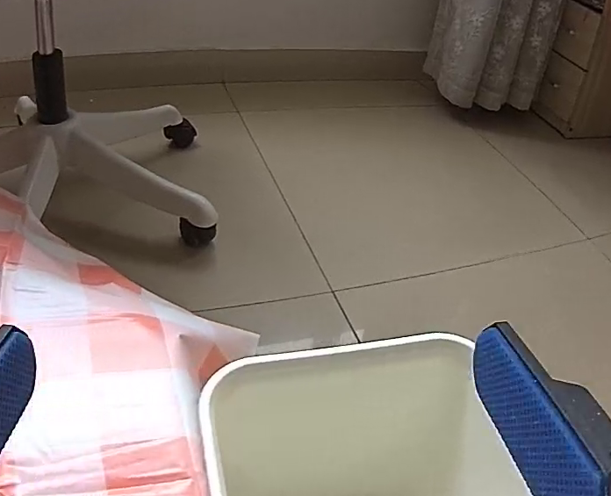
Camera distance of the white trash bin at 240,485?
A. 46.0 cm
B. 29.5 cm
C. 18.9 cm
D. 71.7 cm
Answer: A.
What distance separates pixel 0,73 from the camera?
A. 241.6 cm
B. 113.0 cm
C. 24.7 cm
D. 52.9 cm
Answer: B.
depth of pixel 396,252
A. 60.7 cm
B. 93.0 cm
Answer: B.
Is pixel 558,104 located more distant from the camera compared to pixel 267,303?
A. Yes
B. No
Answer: A.
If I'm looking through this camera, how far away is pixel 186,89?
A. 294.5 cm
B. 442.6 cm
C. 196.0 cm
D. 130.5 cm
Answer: D.
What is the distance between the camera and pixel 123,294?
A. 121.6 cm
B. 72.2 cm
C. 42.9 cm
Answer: C.
